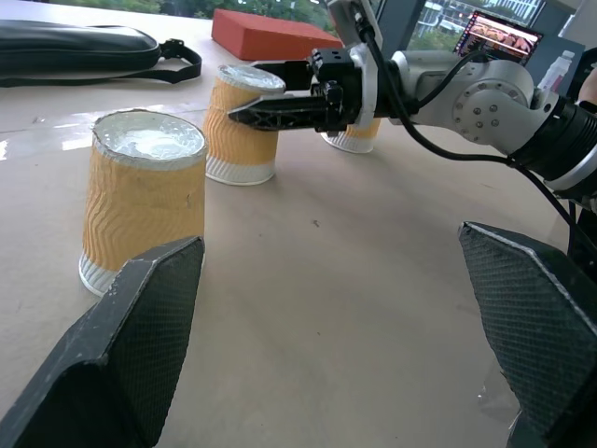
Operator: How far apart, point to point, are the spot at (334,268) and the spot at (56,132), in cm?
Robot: About 25.3 cm
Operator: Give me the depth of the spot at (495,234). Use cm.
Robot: About 8.5 cm
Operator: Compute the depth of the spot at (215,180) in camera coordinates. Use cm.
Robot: About 30.6 cm
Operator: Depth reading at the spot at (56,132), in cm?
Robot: About 30.1 cm
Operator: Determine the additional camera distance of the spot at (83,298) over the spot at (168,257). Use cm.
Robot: About 10.4 cm
